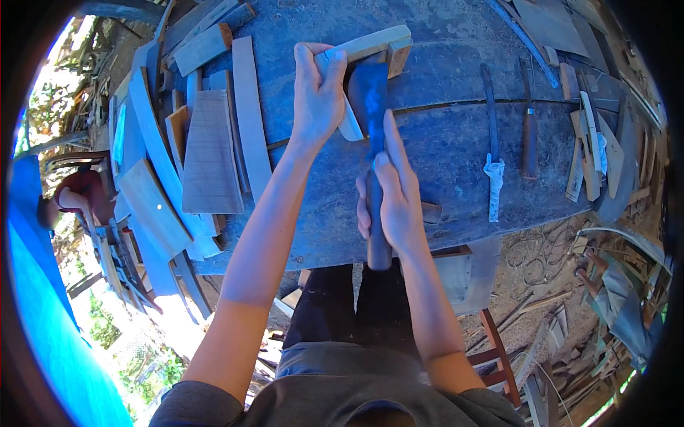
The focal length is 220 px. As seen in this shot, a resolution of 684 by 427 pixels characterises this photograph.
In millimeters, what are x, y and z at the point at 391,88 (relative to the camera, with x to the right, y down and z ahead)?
(81, -217, 326)

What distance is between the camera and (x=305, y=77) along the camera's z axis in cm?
19.6

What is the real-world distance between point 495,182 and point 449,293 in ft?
1.461

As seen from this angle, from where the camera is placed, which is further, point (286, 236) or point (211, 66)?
point (211, 66)

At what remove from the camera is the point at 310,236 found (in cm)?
44.3

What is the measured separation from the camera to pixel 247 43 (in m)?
0.315

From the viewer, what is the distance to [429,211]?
14.40 inches

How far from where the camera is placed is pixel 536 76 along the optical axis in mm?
249

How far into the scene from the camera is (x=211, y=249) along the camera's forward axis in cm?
44.7

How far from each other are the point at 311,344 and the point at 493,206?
466mm

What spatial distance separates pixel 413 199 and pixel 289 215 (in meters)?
0.137

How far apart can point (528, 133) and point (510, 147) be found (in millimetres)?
52

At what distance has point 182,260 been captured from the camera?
509mm

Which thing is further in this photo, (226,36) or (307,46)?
(226,36)

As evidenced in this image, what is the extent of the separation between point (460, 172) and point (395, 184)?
0.685 ft

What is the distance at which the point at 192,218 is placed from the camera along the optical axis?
418 millimetres

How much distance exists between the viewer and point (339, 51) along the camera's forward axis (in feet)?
0.646

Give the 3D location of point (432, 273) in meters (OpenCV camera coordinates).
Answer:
(0.107, 0.072, 0.245)

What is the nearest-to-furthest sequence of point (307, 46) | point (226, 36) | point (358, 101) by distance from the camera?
point (307, 46)
point (358, 101)
point (226, 36)

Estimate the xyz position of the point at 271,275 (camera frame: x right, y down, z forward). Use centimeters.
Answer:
(-8.6, 7.2, 24.1)

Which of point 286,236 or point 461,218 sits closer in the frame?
point 286,236

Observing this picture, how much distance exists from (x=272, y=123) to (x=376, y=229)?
11.37 inches

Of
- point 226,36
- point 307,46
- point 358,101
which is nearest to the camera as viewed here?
point 307,46
